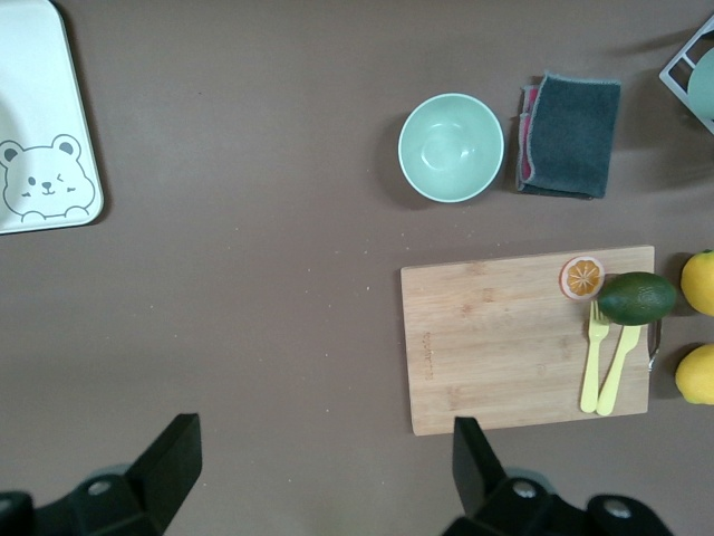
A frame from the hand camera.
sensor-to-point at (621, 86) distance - 0.524 meters
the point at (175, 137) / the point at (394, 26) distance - 0.298 meters
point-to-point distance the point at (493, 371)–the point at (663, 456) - 0.296 meters
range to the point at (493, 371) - 0.581 meters
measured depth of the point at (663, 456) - 0.622 meters
